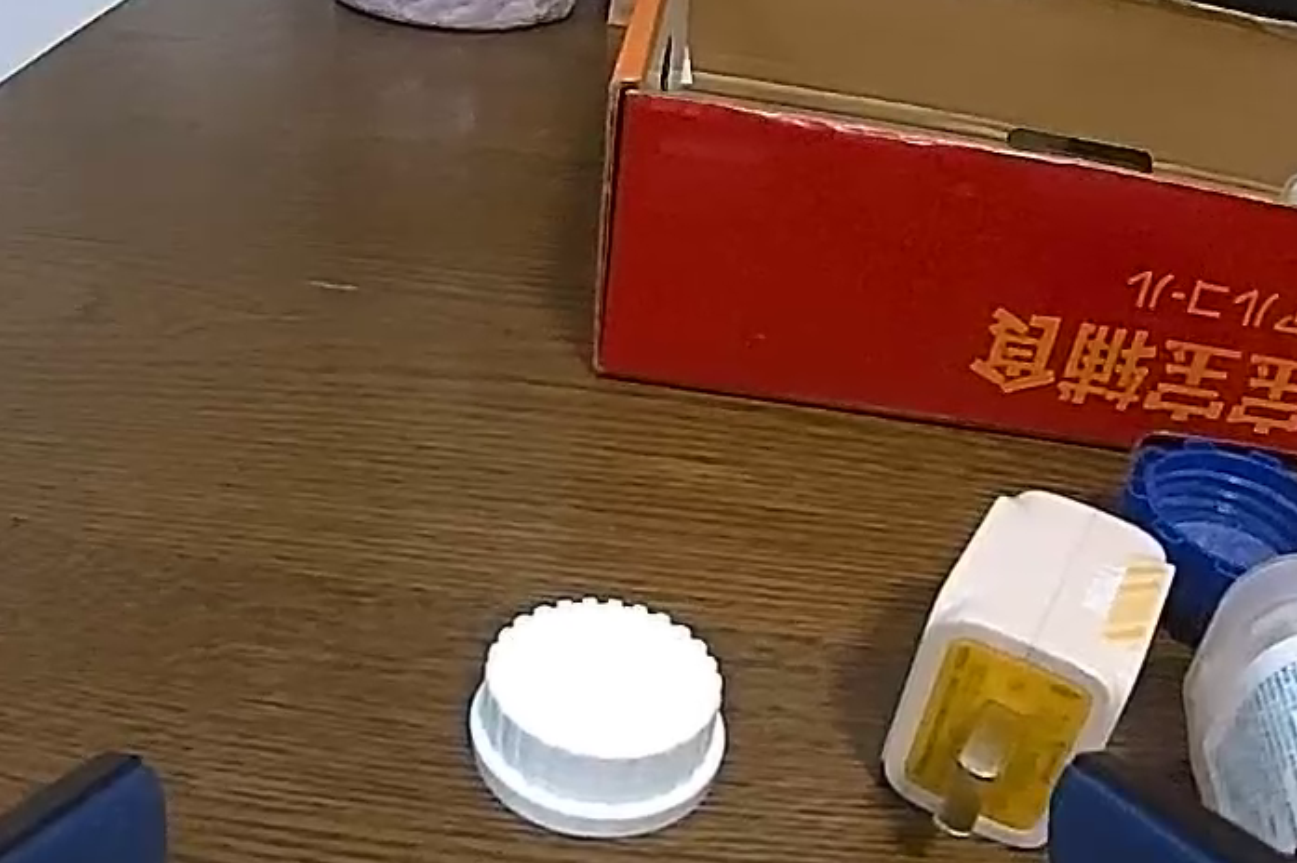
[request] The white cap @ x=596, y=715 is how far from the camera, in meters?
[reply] Approximately 0.206 meters
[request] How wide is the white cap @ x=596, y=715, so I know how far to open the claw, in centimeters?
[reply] Approximately 3.9 centimeters
